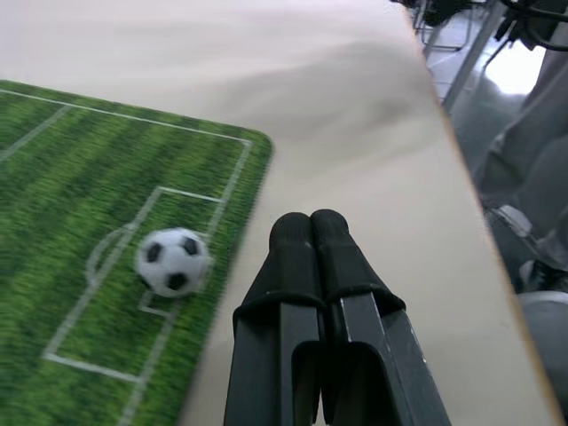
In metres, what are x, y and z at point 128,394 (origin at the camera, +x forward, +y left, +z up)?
(0.102, 0.046, -0.053)

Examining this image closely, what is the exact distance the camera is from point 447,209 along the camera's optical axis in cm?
17.4

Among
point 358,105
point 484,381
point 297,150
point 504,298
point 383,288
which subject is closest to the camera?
point 383,288

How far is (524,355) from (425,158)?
11.7 cm

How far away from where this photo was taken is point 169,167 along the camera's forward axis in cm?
17.8

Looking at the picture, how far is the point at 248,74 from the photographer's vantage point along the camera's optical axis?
0.260 metres

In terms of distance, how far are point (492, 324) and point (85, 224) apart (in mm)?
167

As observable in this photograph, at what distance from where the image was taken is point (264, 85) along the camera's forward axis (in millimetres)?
251

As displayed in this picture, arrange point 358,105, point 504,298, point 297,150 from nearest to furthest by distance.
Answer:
point 504,298 → point 297,150 → point 358,105

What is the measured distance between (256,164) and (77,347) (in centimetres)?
11.4

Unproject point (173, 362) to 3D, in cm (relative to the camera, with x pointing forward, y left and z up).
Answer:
(11.0, 3.5, -4.7)

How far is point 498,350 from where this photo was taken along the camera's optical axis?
0.123 meters

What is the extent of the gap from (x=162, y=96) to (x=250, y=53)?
0.095 m

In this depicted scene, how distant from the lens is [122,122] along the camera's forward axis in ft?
0.666

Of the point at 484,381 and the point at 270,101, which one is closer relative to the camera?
the point at 484,381

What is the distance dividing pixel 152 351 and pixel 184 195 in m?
0.075

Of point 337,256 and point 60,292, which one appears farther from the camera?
point 60,292

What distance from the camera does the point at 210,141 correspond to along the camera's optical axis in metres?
0.196

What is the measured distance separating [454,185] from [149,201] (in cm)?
15.7

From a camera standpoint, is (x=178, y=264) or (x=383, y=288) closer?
(x=383, y=288)

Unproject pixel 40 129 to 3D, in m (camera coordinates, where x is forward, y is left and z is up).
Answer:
(0.194, 0.137, 0.048)

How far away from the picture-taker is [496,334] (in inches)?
5.01

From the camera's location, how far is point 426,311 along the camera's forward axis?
132mm
